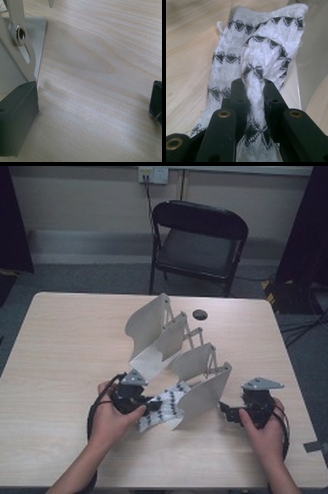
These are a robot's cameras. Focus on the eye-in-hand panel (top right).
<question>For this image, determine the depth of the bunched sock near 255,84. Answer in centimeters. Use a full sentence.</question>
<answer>The bunched sock near 255,84 appears at a camera distance of 9.1 centimetres.</answer>
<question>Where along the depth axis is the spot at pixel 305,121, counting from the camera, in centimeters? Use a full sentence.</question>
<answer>The image puts the spot at pixel 305,121 at a depth of 6.7 centimetres.</answer>
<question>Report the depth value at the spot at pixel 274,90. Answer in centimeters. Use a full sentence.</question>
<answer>The estimated depth of the spot at pixel 274,90 from the camera is 8.9 centimetres.</answer>
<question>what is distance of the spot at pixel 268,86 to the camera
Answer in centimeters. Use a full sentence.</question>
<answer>From where the picture was taken, the spot at pixel 268,86 is about 9.3 centimetres away.</answer>
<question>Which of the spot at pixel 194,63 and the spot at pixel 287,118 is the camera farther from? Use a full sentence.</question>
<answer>Comparing the spot at pixel 194,63 with the spot at pixel 287,118, the object at greater depth is the spot at pixel 194,63.</answer>
